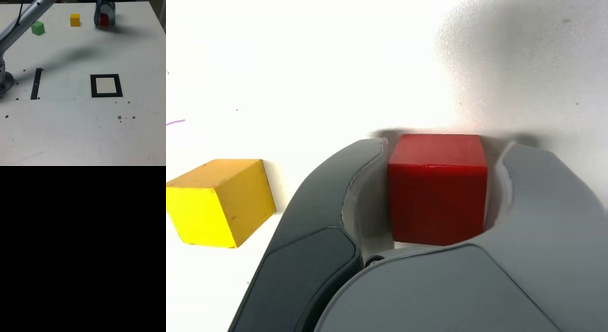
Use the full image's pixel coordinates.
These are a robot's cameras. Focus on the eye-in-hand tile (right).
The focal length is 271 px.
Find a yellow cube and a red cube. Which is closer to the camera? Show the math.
Yellow cube: at (218, 201), depth ≈ 14.3 cm
Red cube: at (438, 187), depth ≈ 11.2 cm
Comparison: 11.2 < 14.3
Answer: red cube
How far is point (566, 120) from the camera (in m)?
0.127
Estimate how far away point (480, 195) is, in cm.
10.9
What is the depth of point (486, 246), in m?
0.062
